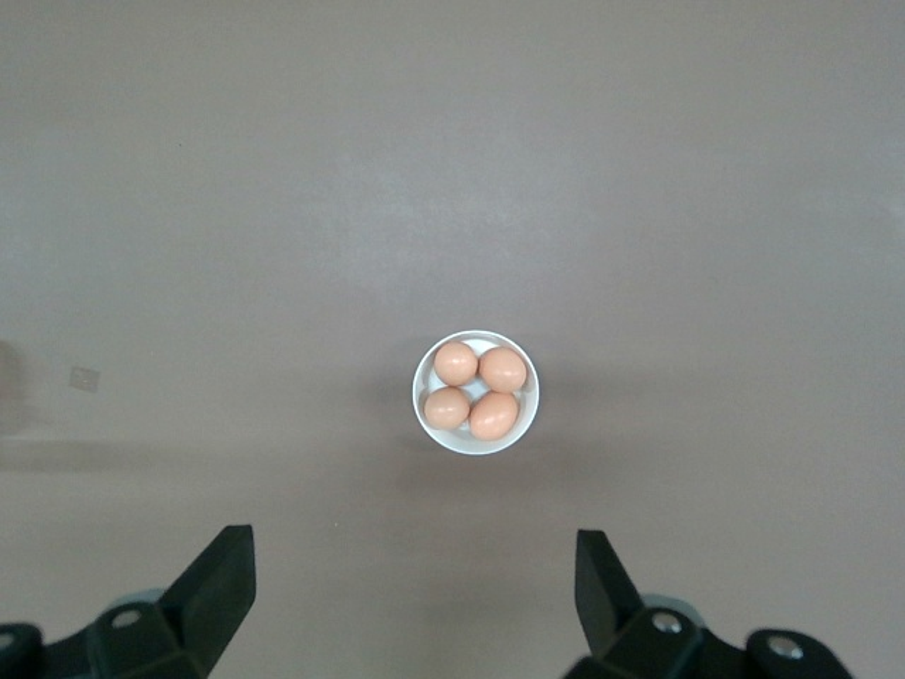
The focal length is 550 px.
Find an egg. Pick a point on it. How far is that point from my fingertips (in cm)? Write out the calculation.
Where the fingertips would meet: pixel (420, 541), depth ≈ 16.4 cm
Egg: pixel (495, 413), depth ≈ 52.2 cm
Ahead = object depth − fingertip depth = 52.2 − 16.4 = 35.8 cm
Right of the fingertips ≈ 4.8 cm
Down from the fingertips ≈ 0.9 cm
Distance = √(ahead² + right² + down²) = √(35.8² + 4.8² + 0.9²) = 36.1 cm
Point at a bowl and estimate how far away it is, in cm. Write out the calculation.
Pixel: (482, 340)
Edges: (413, 392), (539, 392)
Size in pixels = 539 − 413 = 126 px
Actual size ≈ 12.1 cm
Distance from the camera = focal length × actual size / size in pixels = 550 × 12.1 / 126 = 52.8 cm
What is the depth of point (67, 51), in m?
0.536
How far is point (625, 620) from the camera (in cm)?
11.2
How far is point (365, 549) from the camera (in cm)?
58.5
